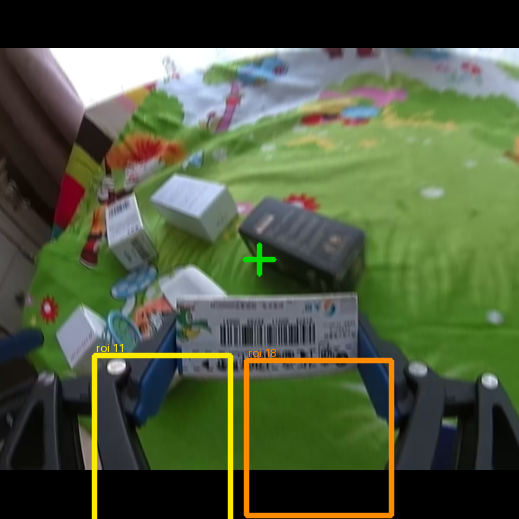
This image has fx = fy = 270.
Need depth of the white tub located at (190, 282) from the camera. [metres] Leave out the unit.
0.191
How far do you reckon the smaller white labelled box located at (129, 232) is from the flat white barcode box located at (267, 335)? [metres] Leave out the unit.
0.188
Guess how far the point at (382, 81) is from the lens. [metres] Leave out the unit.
0.336
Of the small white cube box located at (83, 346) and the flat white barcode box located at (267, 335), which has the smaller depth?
flat white barcode box
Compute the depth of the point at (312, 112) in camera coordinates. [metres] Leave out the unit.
0.338
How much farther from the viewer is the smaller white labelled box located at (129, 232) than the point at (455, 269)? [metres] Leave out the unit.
0.076
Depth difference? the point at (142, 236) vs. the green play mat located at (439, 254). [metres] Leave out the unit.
0.071
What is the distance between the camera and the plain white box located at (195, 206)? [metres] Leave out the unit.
0.226
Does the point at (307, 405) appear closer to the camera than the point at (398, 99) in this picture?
yes
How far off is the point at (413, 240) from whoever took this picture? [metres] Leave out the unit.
0.180
